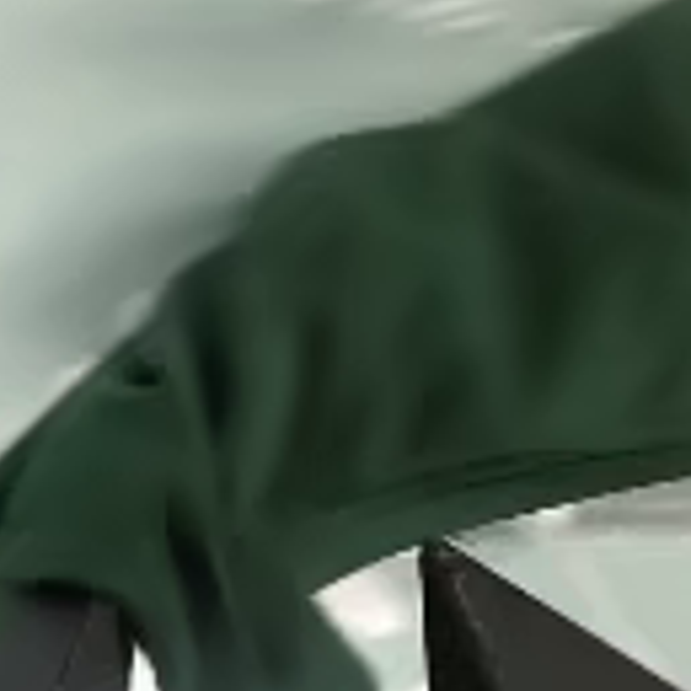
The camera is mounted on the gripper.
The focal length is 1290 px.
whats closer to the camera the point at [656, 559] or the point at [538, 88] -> The point at [538, 88]
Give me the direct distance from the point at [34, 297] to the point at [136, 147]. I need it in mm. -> 36 mm
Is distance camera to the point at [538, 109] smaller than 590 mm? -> Yes
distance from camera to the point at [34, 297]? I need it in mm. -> 255 mm
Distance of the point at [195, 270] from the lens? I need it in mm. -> 271 mm
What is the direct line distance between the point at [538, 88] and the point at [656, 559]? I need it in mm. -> 153 mm
